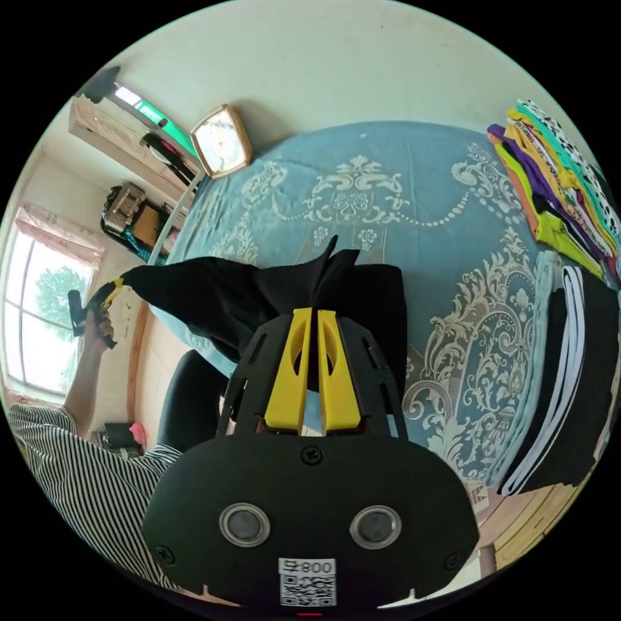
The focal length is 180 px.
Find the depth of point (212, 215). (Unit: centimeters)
63.6
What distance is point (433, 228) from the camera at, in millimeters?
271
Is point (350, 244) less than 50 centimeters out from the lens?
Yes.
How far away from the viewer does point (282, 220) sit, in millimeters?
437
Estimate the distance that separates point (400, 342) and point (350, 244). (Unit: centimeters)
20.5
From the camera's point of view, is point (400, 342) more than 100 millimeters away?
Yes.
